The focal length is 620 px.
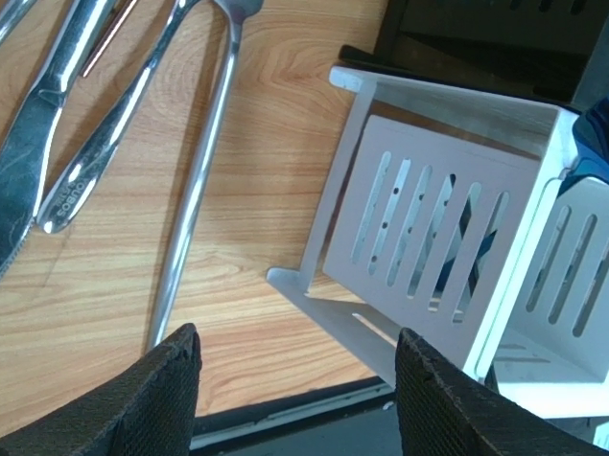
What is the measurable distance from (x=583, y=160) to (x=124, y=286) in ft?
0.626

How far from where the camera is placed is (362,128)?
28.9 cm

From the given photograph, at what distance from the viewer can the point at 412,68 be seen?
10.54 inches

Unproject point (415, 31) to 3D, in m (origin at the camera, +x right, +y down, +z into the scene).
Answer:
(0.047, -0.083, 0.270)

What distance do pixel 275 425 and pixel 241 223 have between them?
12.7 centimetres

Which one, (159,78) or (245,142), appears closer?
(159,78)

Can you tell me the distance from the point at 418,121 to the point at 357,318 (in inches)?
3.42

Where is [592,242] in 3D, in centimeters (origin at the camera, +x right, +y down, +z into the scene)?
(12.0, 0.6, 26.1)

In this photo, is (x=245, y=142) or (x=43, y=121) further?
(x=245, y=142)

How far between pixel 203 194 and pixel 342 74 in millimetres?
85

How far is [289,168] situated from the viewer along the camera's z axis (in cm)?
29.7

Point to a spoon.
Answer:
(94, 157)

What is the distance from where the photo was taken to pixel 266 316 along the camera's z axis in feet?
1.047

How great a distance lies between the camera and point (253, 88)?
27.6 centimetres

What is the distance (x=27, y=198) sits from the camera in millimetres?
240

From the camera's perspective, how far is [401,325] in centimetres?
24.4

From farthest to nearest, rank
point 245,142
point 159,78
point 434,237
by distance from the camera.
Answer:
point 245,142, point 159,78, point 434,237

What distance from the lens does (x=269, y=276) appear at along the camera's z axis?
0.310 meters
